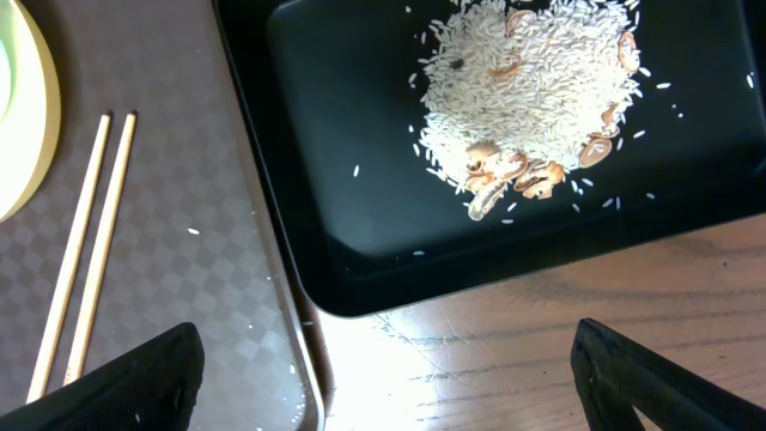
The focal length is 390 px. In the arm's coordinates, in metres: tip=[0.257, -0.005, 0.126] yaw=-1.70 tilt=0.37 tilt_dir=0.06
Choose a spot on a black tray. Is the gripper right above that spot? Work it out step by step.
Black tray: at (326, 54)
Where the gripper would land: (397, 258)
Offset right in the image ≈ -0.043 m
Offset up in the image ≈ 0.118 m
Image right, in the arm's axes = (cos(yaw), sin(yaw)) = (cos(-1.70), sin(-1.70)) = (-0.129, -0.992)
Image up, in the arm's axes = (-sin(yaw), cos(yaw)) = (0.992, -0.129)
Move = offset right × image right + offset up × image up = -0.043 × (-0.129, -0.992) + 0.118 × (0.992, -0.129) = (0.123, 0.027) m
Goal = tip + move = (0.257, -0.005) + (0.123, 0.027) = (0.380, 0.022) m
Length of the move = √(0.123² + 0.027²) = 0.126 m
Lined up (within 0.02 m)? 0.126 ≥ 0.02, so no
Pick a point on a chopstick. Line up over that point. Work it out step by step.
Chopstick: at (62, 292)
Where the gripper would land: (397, 258)
Offset right in the image ≈ -0.218 m
Offset up in the image ≈ -0.028 m
Image right, in the arm's axes = (cos(yaw), sin(yaw)) = (cos(-1.70), sin(-1.70)) = (-0.129, -0.992)
Image up, in the arm's axes = (-sin(yaw), cos(yaw)) = (0.992, -0.129)
Move = offset right × image right + offset up × image up = -0.218 × (-0.129, -0.992) + (-0.028) × (0.992, -0.129) = (0.000, 0.220) m
Goal = tip + move = (0.257, -0.005) + (0.000, 0.220) = (0.257, 0.215) m
Length of the move = √(0.000² + 0.220²) = 0.220 m
Lined up before moving (within 0.02 m)? 0.220 ≥ 0.02, so no
